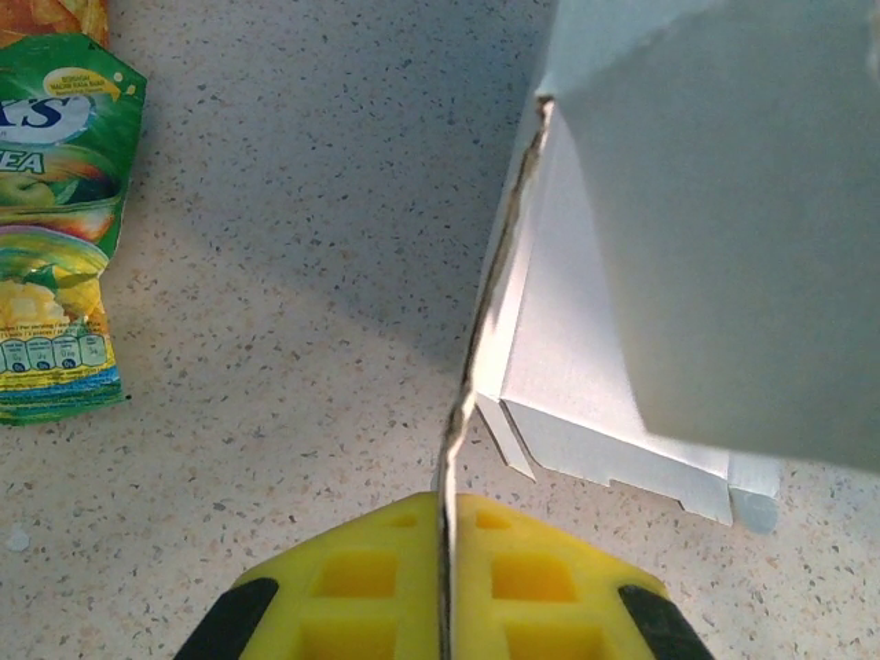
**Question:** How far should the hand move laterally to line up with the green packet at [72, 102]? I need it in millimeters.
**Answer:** 162 left

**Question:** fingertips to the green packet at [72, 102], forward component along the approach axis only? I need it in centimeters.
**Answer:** 17.6

